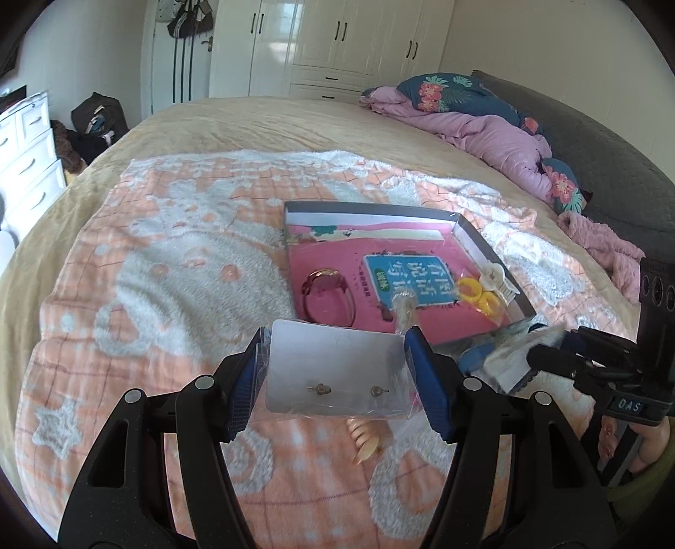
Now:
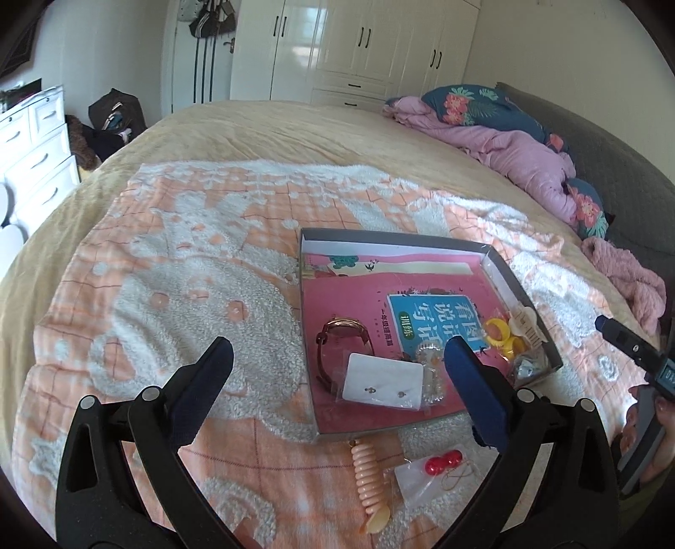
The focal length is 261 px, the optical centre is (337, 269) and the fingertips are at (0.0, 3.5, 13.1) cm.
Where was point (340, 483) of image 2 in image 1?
[330, 417]
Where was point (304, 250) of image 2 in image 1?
[288, 222]
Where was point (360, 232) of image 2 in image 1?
[338, 203]
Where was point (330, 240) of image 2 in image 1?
[311, 212]
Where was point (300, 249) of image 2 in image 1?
[284, 221]
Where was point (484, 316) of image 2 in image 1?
[455, 274]
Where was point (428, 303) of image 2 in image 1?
[401, 261]
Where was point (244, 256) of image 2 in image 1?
[235, 229]
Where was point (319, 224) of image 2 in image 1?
[300, 199]
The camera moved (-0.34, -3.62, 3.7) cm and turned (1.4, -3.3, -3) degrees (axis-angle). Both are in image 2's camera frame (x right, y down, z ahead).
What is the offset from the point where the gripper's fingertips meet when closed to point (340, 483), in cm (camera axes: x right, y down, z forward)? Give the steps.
Match in image 1: (330, 417)
Lens distortion: too large to triangulate
Depth by eye ≈ 14.3 cm
Right of the camera ≈ 0.2 cm
Down from the camera ≈ 15.7 cm
Offset = (right, down, depth) - fingertips = (0.2, 15.7, 14.3) - (0.0, 3.5, 13.1) = (0.2, 12.2, 1.2) cm
Is that point where the fingertips would close? no
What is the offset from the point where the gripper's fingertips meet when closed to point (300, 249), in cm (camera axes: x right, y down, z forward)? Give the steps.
Match in image 1: (284, 221)
Lens distortion: too large to triangulate
Depth by eye ≈ 27.6 cm
Right of the camera = (x - centre x) · depth / focal length = (300 - 337) · 27.6 / 261 = -3.9 cm
Down from the camera = (y - centre y) · depth / focal length = (249 - 269) · 27.6 / 261 = -2.1 cm
Offset = (right, down, depth) - fingertips = (-3.9, -2.1, 27.6) - (0.0, 3.5, 13.1) = (-3.9, -5.6, 14.5) cm
Is that point where the fingertips would close? no
